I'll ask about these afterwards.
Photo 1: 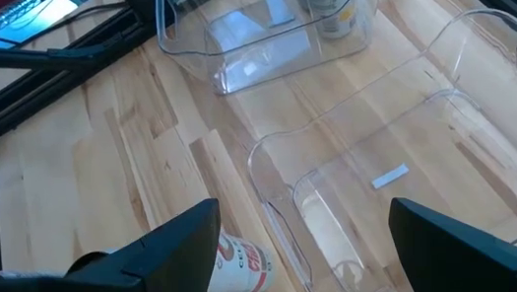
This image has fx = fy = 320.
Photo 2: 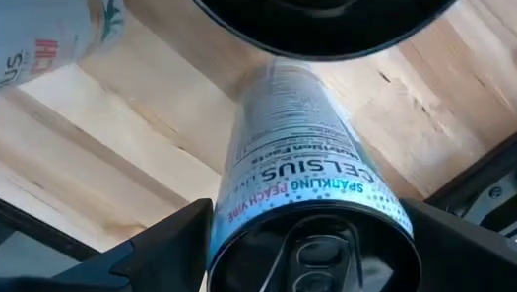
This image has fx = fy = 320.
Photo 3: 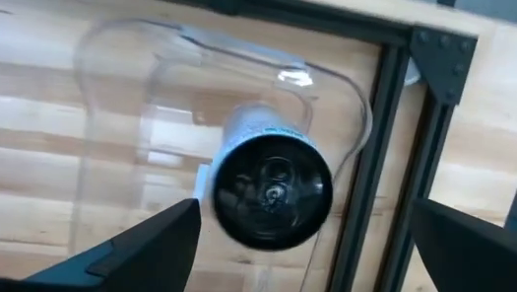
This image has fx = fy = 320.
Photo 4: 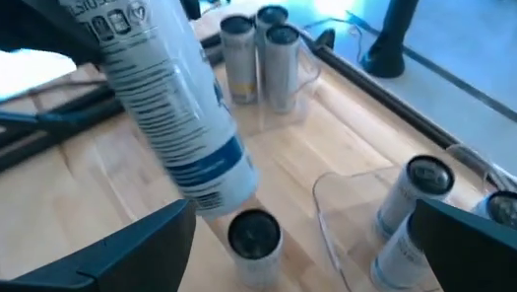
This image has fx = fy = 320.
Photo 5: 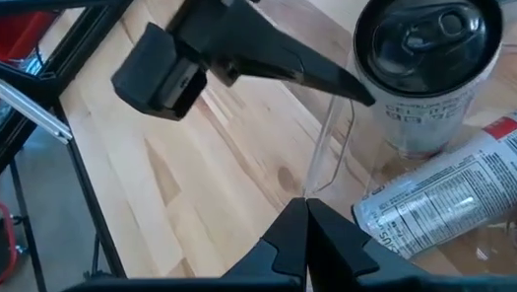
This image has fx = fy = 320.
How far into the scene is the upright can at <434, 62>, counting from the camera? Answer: 12.4 cm
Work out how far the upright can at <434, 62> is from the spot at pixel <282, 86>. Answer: 24.9 cm
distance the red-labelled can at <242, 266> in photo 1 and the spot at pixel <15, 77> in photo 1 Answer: 62.2 cm
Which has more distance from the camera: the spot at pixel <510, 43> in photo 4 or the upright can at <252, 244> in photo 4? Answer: the spot at pixel <510, 43> in photo 4
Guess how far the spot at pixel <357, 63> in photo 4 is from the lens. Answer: 198.0 cm
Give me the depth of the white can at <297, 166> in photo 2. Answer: 8.7 cm
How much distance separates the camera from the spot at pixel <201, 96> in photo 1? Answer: 46.0 cm
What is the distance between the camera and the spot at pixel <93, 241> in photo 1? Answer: 42.8 cm
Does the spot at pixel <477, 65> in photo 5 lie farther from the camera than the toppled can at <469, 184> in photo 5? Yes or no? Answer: no
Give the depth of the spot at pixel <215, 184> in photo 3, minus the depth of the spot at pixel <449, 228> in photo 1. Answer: 6.0 cm
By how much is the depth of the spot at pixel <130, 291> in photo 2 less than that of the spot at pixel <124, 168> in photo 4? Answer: 50.4 cm
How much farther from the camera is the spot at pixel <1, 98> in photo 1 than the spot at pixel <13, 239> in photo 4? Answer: 7.9 cm
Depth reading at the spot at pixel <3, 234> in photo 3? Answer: 30.1 cm
